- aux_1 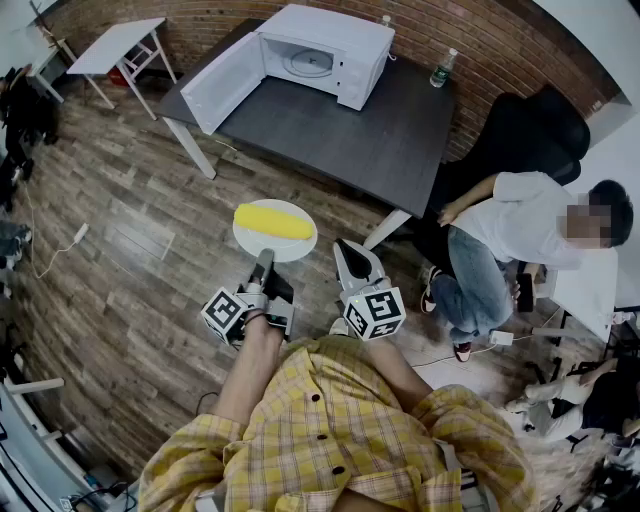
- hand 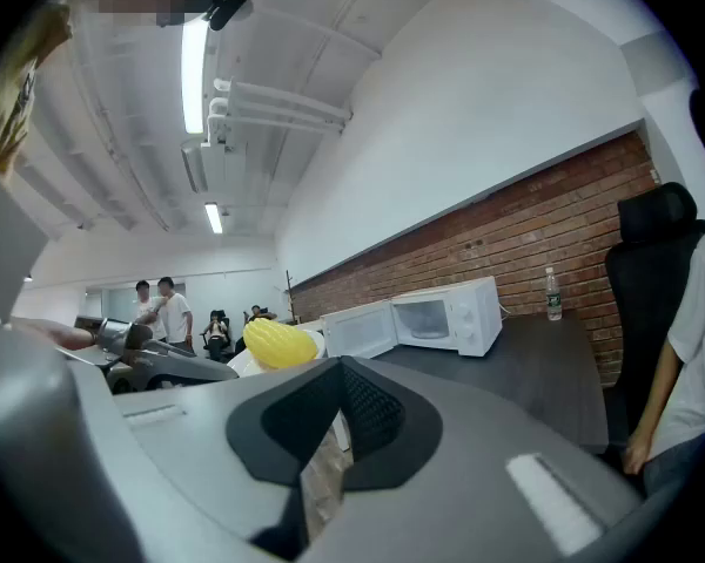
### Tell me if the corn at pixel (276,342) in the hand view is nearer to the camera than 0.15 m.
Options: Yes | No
No

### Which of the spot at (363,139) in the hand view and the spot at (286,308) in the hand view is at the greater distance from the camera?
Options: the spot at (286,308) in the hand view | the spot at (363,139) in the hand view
the spot at (286,308) in the hand view

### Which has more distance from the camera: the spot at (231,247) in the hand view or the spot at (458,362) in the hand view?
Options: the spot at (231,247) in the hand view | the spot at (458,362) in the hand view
the spot at (231,247) in the hand view

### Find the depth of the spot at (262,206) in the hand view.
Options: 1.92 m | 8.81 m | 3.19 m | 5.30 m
3.19 m

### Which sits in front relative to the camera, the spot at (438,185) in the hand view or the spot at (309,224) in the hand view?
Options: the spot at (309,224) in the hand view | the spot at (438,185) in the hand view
the spot at (438,185) in the hand view

